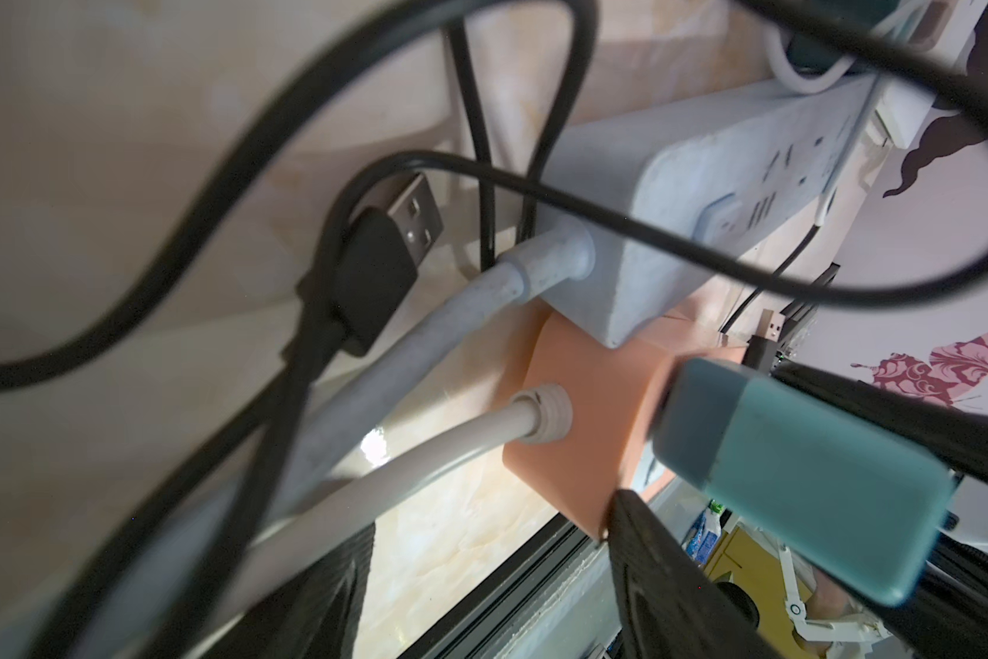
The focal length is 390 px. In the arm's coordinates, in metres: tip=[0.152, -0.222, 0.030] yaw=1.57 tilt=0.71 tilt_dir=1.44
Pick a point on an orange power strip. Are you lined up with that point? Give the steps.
Orange power strip: at (583, 419)
Spot straight below the gripper: (437, 462)
Gap right in the image ≈ 0.027 m
Gap up in the image ≈ 0.018 m
Image right, in the arm's axes = (cos(yaw), sin(yaw)) = (cos(1.57), sin(1.57)) = (0.001, 1.000)
Image up, in the arm's axes = (-sin(yaw), cos(yaw)) = (-1.000, 0.001)
Move = gap right × image right + gap up × image up = 0.027 × (0.001, 1.000) + 0.018 × (-1.000, 0.001) = (-0.018, 0.027) m
Goal = tip + move = (0.152, -0.222) + (-0.018, 0.027) = (0.134, -0.195) m
Length of the move = √((-0.018)² + 0.027²) = 0.032 m
Lined up (within 0.02 m)? 0.032 ≥ 0.02, so no
